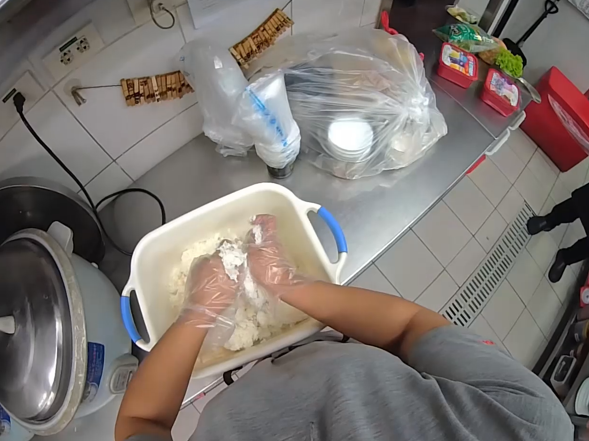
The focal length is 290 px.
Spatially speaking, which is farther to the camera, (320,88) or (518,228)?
(518,228)

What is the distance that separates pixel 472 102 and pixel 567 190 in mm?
1352

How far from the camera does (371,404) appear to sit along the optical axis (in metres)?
0.207

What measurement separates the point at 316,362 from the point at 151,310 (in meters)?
0.388

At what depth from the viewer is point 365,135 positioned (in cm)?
67.5

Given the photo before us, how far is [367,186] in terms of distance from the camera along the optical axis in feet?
2.801

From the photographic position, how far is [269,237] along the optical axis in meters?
0.487

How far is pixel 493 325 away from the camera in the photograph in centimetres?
134.9

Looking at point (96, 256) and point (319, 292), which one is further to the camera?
point (96, 256)

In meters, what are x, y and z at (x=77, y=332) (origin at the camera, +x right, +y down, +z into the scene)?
(-0.385, 0.191, 0.382)

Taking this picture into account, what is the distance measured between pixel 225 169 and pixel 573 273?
7.429ft

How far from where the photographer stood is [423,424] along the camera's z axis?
0.168 metres

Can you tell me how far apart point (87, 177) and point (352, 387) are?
79.3 centimetres

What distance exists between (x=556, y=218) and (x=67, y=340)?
2.428 meters

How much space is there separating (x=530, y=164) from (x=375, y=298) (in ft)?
7.576

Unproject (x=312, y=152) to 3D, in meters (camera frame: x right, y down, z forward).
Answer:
(0.046, -0.173, 0.736)

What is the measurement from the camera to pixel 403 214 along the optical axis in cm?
75.4

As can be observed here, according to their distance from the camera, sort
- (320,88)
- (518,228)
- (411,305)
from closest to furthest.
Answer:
(411,305)
(320,88)
(518,228)

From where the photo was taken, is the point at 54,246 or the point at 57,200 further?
the point at 57,200

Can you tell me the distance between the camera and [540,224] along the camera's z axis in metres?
1.509

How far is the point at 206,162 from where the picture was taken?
2.739ft

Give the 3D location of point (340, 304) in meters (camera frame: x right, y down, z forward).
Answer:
(0.067, 0.122, 0.410)

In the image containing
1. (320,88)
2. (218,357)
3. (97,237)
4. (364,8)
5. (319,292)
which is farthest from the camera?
(364,8)
